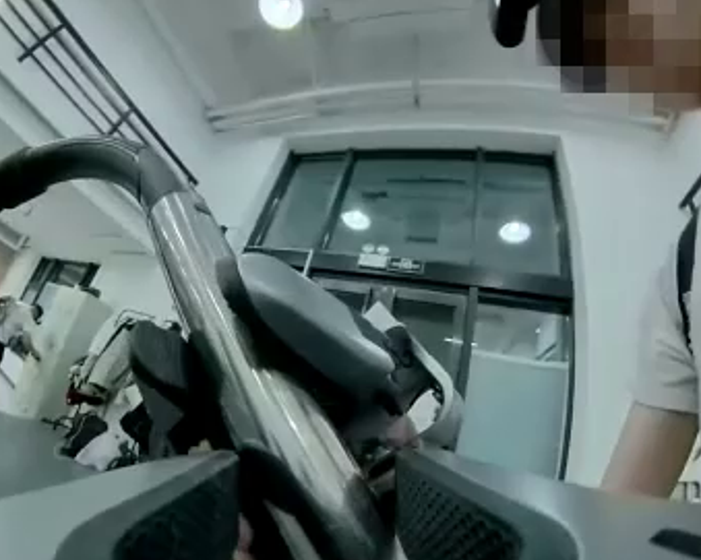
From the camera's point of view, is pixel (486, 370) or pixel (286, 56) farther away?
Pixel (286, 56).
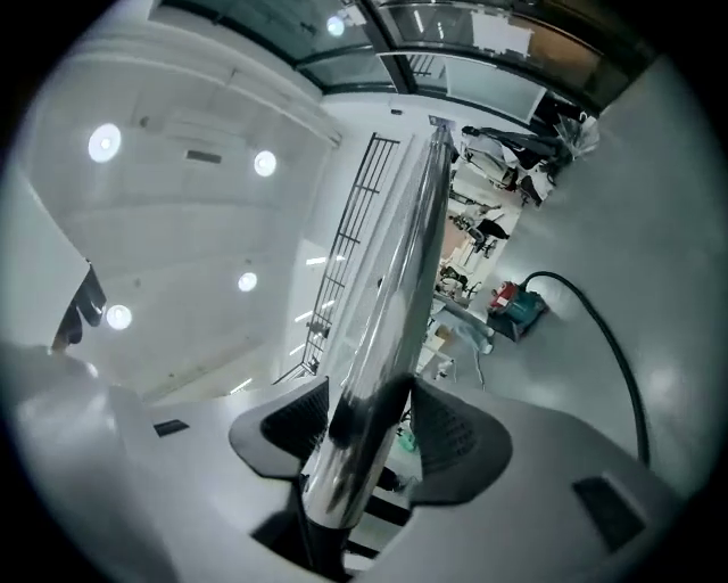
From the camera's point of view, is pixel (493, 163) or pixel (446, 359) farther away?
Pixel (446, 359).
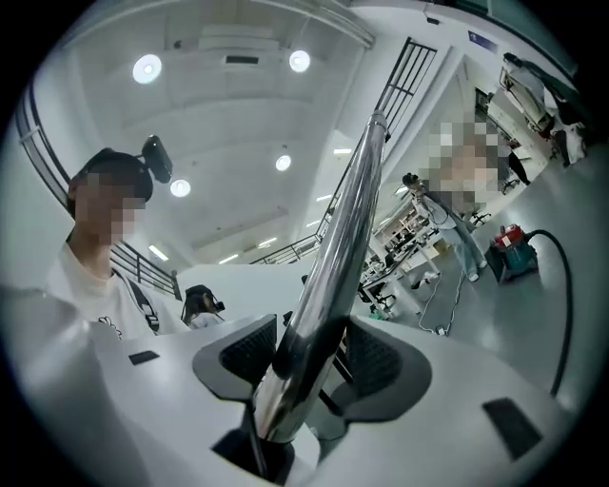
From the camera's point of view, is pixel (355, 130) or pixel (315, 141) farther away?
Pixel (315, 141).
